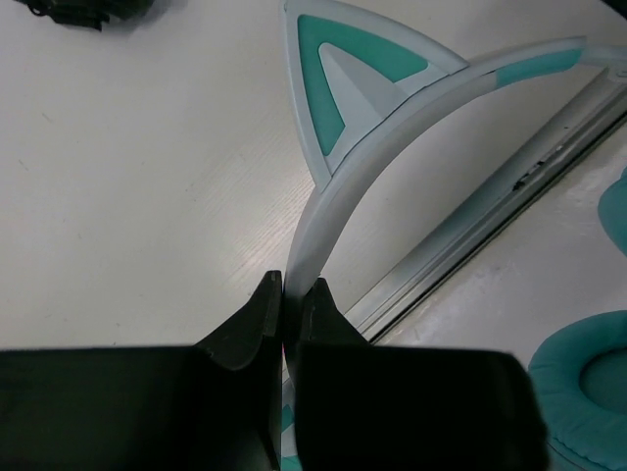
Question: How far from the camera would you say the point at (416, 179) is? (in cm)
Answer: Approximately 36.0 cm.

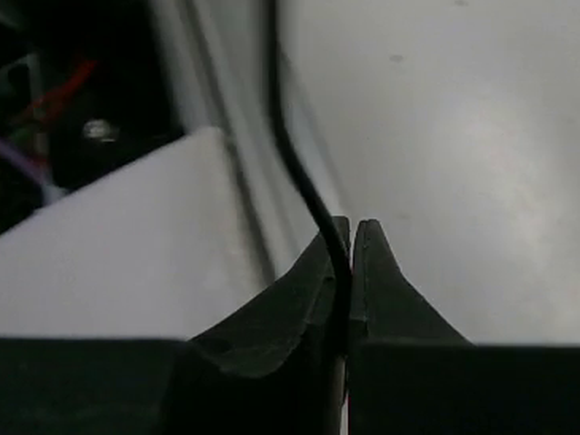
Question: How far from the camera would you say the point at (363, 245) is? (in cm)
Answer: Approximately 12.2 cm.

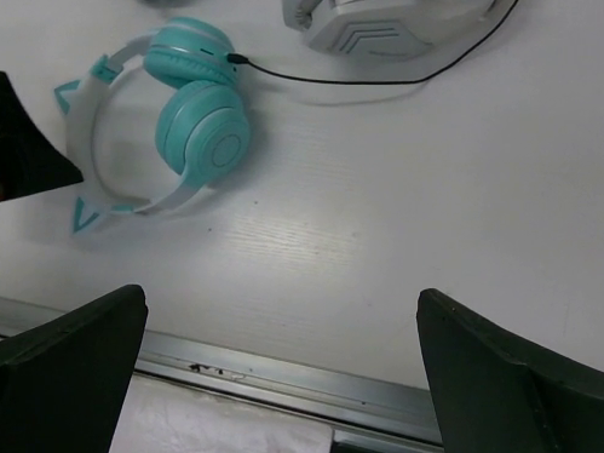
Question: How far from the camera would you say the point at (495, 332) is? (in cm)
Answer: Approximately 10.3 cm.

